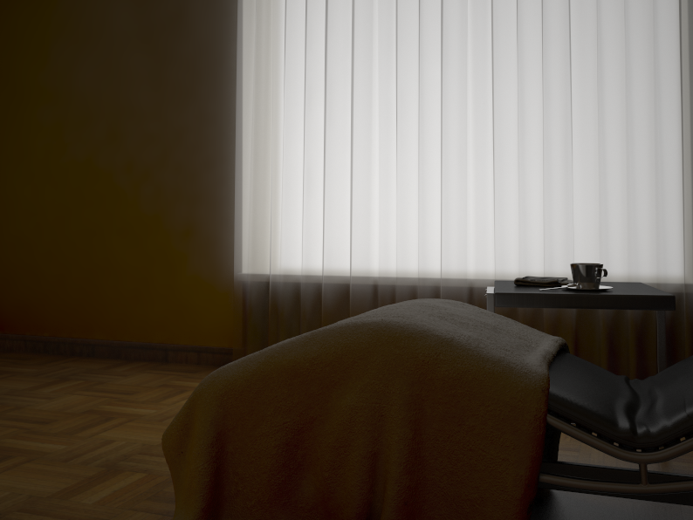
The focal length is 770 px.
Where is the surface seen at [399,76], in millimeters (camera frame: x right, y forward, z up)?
(244, 3506, 846)

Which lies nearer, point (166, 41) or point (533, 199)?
point (533, 199)

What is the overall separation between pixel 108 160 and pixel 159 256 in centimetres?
62

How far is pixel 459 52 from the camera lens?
3.42 m

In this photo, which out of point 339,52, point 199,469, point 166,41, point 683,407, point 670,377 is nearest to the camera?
point 683,407

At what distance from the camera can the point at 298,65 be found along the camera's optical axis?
370 centimetres

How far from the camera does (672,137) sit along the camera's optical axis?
317cm

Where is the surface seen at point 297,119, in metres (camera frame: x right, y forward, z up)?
(-0.24, 3.71, 0.69)

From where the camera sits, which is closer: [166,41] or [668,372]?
[668,372]

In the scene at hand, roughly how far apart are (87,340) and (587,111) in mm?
2852

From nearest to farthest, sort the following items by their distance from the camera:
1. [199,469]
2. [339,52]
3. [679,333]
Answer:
[199,469], [679,333], [339,52]

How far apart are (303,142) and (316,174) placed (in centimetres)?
17

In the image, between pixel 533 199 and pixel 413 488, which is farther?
pixel 533 199

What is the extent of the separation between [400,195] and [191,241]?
118 cm

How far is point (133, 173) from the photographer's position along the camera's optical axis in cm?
412

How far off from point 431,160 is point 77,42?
2177mm

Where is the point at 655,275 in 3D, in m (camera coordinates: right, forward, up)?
(1.26, 3.20, -0.06)

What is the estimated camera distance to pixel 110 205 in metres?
4.18

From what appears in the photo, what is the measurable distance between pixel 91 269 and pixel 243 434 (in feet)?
9.01

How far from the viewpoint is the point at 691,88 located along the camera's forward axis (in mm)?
3111

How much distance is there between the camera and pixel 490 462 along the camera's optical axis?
1576 mm

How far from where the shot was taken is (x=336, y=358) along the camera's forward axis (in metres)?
1.69

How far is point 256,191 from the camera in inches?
148
